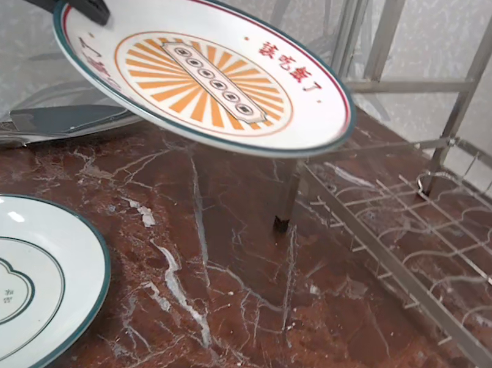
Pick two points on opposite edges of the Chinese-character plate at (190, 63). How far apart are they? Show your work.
True size ≈ 19.3 cm
Edges: (57, 8), (350, 132)
Apparent size = √((350 − 57)² + (132 − 8)²) = 318 px
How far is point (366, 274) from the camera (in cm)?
42.0
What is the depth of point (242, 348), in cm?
32.6
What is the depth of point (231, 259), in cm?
40.1
